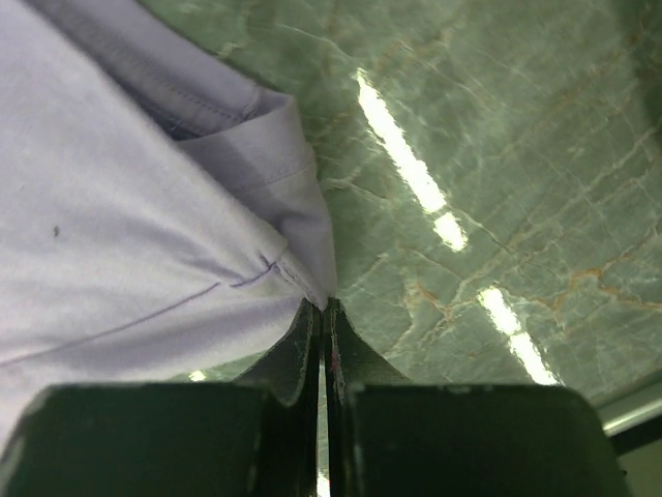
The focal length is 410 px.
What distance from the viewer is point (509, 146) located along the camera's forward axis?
14.7 centimetres

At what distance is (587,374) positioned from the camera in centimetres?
19.7

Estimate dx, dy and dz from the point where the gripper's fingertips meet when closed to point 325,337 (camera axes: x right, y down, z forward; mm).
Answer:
(1, 2, -44)

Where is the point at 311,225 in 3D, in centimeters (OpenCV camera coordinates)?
(-0.6, -0.9, 15.0)

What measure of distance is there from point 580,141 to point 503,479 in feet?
0.50

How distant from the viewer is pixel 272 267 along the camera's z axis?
0.503ft

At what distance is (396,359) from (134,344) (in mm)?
116

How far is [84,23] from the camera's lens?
125mm

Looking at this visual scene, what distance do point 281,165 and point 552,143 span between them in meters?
0.10

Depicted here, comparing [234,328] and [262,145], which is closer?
[262,145]

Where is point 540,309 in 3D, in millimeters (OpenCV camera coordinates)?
(94, 27, 179)

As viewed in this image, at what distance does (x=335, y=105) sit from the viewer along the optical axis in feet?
0.46

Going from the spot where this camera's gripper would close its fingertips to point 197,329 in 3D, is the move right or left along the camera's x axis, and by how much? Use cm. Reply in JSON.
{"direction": "left", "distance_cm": 5.3}

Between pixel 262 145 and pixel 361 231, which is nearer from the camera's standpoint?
pixel 262 145

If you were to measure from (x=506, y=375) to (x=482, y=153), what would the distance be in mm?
111

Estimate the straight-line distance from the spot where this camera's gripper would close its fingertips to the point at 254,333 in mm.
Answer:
36

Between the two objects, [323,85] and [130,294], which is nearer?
[323,85]

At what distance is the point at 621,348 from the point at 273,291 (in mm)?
167

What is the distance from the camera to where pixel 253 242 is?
0.15 meters

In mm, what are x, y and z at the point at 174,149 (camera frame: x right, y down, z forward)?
(-53, -34, 139)

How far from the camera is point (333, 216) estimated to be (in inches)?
6.16

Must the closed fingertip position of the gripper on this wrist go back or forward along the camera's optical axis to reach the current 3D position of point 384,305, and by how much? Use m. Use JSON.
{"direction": "forward", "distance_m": 0.026}

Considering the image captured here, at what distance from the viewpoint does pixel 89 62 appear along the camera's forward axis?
129mm

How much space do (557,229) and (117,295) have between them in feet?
0.59

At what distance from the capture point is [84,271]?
6.15 inches
